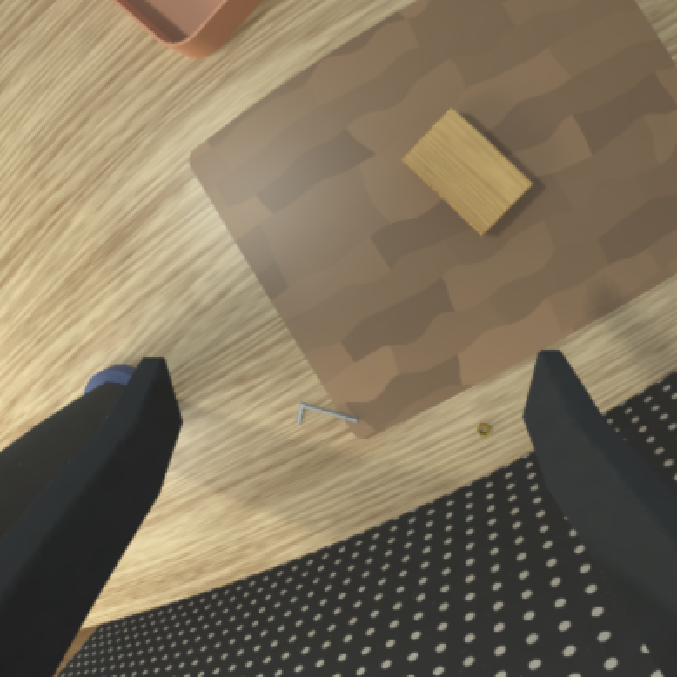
- the hex key forward distance from tips along the gripper's axis (centimeters): 23.4
- the block forward offset from the fingertips along the gripper's axis (centimeters): 26.0
- the spot at pixel (603, 40) depth along approach from the gripper tips (centimeters): 30.4
